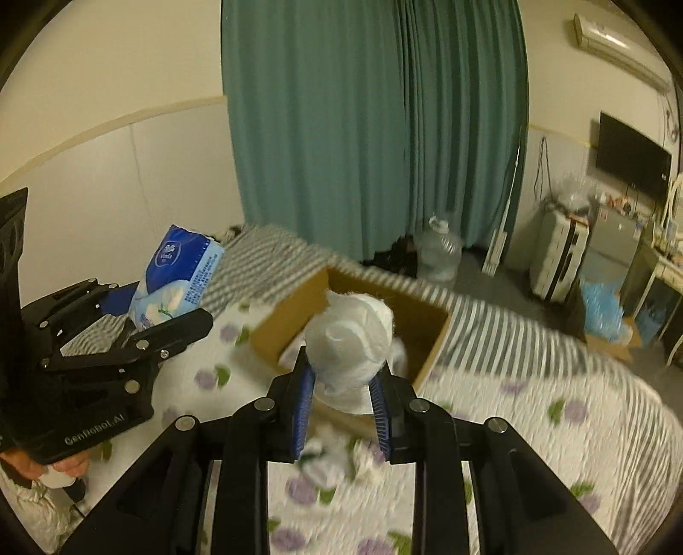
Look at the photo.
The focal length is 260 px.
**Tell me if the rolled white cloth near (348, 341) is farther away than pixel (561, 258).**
no

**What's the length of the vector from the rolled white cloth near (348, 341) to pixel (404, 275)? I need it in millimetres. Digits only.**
1663

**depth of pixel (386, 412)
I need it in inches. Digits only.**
3.0

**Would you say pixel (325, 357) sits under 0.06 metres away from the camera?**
no

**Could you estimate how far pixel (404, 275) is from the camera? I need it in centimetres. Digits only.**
170.2

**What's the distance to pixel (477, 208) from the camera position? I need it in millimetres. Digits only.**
1783

